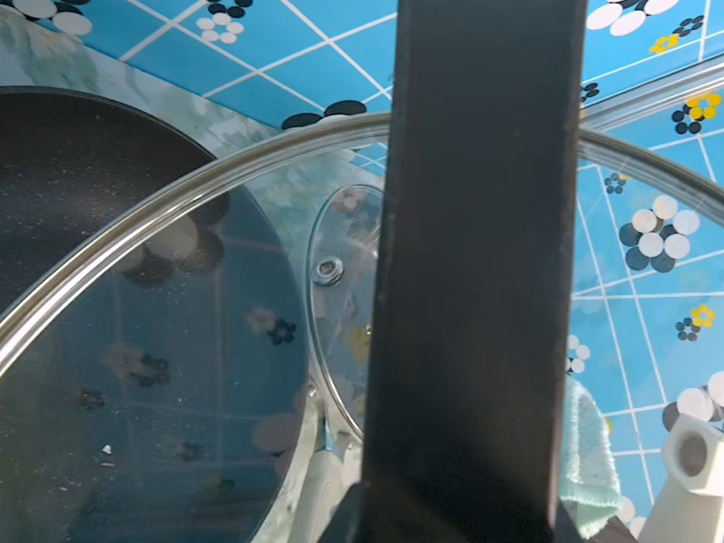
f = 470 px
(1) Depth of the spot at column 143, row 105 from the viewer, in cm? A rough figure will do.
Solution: 49 cm
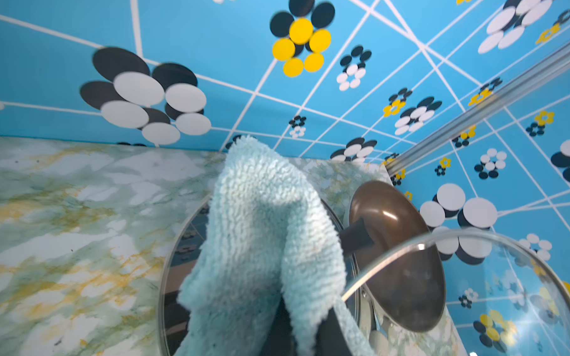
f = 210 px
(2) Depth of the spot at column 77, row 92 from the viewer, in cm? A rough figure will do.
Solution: 30 cm
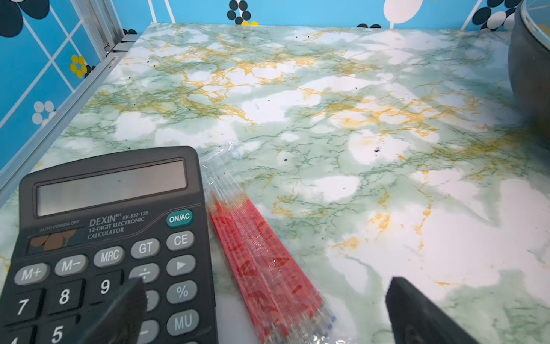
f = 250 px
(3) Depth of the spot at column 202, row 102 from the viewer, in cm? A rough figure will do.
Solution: 28 cm
